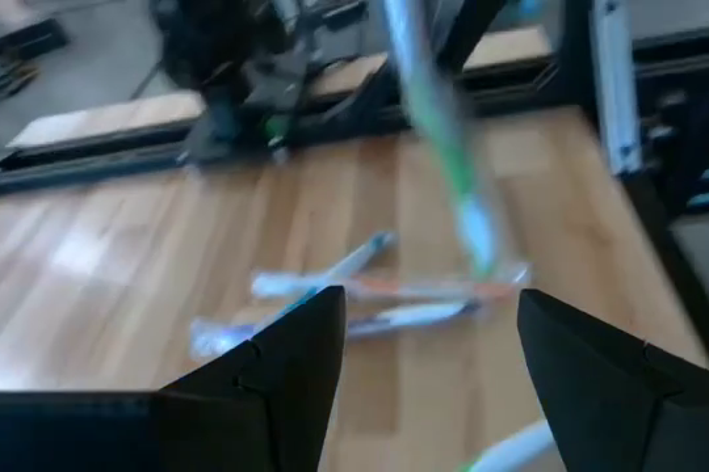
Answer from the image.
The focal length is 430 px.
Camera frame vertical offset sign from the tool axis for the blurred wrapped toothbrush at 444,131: up
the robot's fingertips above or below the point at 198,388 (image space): above
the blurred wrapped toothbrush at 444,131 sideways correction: 0.3 cm right
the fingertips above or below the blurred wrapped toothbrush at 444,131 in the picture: below
